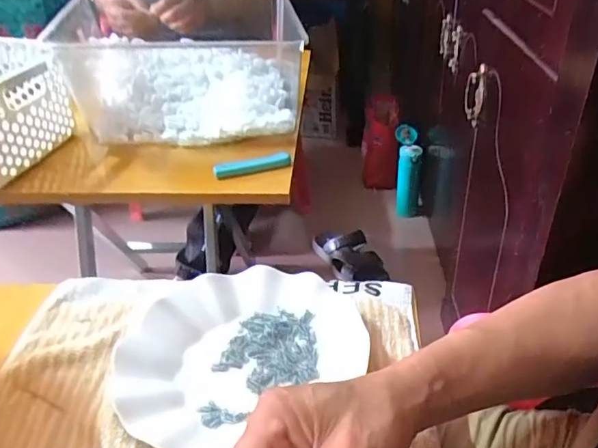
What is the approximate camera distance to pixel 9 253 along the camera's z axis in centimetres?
160.9

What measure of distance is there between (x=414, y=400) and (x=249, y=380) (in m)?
0.160

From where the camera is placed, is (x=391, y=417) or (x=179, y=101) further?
(x=179, y=101)

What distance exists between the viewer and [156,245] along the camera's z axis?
128.3 centimetres

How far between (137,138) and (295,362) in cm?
44.8

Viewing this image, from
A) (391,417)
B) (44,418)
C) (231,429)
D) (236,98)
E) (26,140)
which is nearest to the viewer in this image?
(391,417)

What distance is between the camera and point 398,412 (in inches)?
10.43

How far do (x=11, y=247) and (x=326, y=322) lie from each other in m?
1.415

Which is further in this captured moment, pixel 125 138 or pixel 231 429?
pixel 125 138

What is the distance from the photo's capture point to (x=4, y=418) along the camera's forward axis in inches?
15.66

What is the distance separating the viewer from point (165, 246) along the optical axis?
126.8 centimetres

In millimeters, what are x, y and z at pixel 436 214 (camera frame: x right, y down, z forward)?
(425, -26, 1486)

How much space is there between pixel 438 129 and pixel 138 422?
1.249 metres

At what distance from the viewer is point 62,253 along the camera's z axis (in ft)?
5.422

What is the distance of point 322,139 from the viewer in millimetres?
1938

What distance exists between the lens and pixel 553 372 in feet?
1.076

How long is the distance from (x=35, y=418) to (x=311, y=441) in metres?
0.231

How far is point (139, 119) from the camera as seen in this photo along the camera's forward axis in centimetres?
78.8

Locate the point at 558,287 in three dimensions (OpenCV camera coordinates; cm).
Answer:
(20.8, 5.1, 36.7)

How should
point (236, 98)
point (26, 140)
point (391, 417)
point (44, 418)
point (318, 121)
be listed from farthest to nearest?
1. point (318, 121)
2. point (236, 98)
3. point (26, 140)
4. point (44, 418)
5. point (391, 417)

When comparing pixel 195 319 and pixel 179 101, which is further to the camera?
pixel 179 101

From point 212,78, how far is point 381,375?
2.189ft

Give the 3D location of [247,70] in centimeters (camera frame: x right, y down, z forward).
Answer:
(-7.0, -23.9, 85.7)
